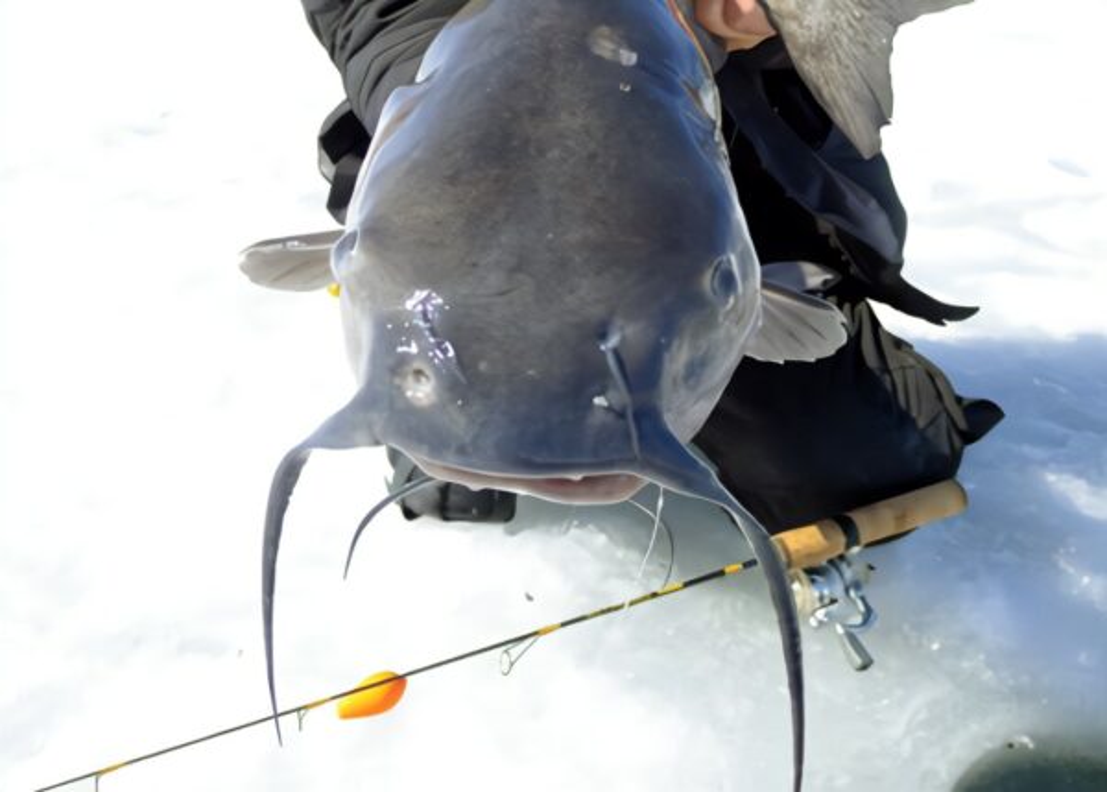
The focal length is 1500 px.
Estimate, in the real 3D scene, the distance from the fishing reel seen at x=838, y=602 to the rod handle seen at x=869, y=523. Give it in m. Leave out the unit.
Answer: 0.08
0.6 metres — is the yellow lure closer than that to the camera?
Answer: No.
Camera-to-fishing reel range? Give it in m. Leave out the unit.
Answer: 1.35
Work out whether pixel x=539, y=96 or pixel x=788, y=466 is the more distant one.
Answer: pixel x=788, y=466
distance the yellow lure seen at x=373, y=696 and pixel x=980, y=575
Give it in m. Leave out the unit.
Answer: 0.58
